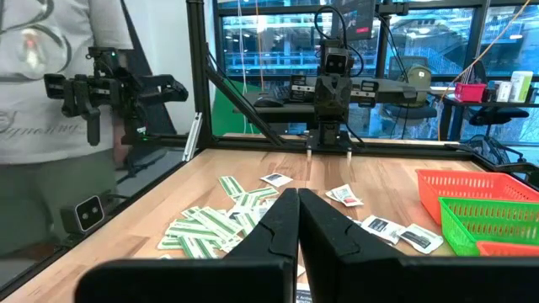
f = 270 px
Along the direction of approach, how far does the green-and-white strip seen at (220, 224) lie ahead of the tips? 0.260 m
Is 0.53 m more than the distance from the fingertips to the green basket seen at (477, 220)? Yes
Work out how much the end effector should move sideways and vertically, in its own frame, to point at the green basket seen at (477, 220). 0.283 m right, then 0.173 m down
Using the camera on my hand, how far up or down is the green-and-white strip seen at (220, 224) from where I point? 0.196 m down
